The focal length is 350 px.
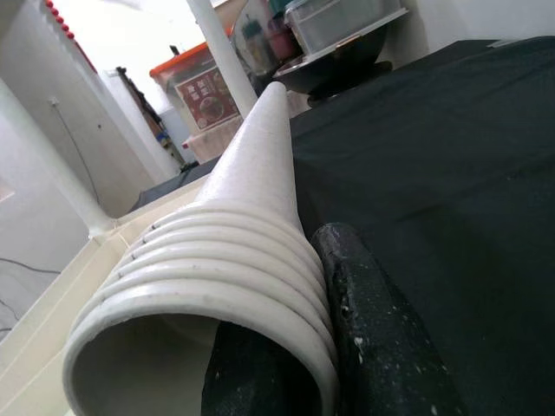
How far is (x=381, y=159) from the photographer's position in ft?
1.423

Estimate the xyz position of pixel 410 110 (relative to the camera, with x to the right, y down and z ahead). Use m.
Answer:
(0.202, -0.145, 0.551)

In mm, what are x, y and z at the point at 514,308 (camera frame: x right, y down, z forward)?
(124, 57, 188)

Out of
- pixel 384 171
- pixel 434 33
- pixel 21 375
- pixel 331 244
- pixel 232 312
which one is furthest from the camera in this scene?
pixel 434 33

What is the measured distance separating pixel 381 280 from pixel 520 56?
0.652 metres

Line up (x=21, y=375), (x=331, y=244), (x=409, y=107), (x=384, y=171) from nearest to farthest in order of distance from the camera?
(x=331, y=244) < (x=21, y=375) < (x=384, y=171) < (x=409, y=107)

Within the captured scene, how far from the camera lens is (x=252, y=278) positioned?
0.193ft

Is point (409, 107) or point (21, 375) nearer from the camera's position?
point (21, 375)

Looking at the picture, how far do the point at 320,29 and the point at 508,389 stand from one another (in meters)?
1.017

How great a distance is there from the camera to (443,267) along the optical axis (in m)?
0.234

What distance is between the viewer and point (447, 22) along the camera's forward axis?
827 mm

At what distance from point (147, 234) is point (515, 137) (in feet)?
1.254

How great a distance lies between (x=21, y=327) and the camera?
1.018 ft

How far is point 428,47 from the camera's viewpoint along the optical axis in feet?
3.071

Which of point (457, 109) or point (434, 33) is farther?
point (434, 33)

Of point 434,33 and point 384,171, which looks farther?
point 434,33

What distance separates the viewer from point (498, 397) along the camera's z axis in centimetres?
15.5

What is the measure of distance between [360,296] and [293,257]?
0.014 m

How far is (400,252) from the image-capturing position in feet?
0.870

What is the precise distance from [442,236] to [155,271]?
246mm

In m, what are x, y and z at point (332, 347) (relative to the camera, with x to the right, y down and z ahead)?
(0.009, 0.025, 0.062)

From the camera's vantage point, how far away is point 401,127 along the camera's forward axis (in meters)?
0.504

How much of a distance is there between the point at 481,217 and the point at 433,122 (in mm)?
245
